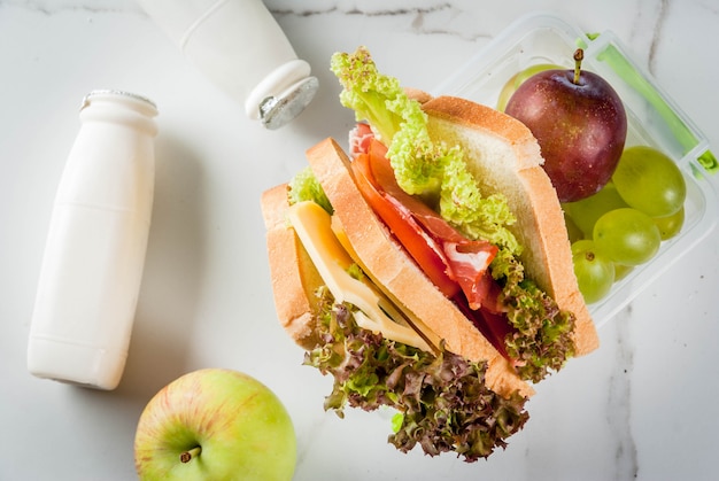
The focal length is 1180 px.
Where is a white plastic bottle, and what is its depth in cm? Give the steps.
Pixel: (97, 245)
Opposite edges: (71, 382), (124, 93)
Apparent size = √((124 − 71)² + (382 − 93)²) = 294 px
True size ≈ 13.8 cm
Distance from the camera = focal length × true size ÷ apparent size = 1180 × 13.8 ÷ 294 = 55.4 cm
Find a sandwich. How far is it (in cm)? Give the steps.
Pixel: (426, 264)
Opposite edges: (354, 54), (488, 454)
Apparent size = √((488 − 354)² + (454 − 54)²) = 422 px
True size ≈ 17.2 cm
Distance from the camera = focal length × true size ÷ apparent size = 1180 × 17.2 ÷ 422 = 48.1 cm
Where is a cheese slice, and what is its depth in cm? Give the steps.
Pixel: (346, 282)
Opposite edges: (291, 206), (426, 350)
Apparent size = √((426 − 291)² + (350 − 206)²) = 197 px
True size ≈ 8.1 cm
Distance from the camera = focal length × true size ÷ apparent size = 1180 × 8.1 ÷ 197 = 48.5 cm
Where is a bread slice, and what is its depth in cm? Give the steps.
Pixel: (403, 270)
Opposite edges: (307, 153), (509, 394)
Apparent size = √((509 − 307)² + (394 − 153)²) = 314 px
True size ≈ 12.7 cm
Distance from the camera = focal length × true size ÷ apparent size = 1180 × 12.7 ÷ 314 = 47.7 cm
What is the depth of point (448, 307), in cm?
47.6
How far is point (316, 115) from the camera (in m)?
0.591
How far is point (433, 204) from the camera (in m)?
0.496
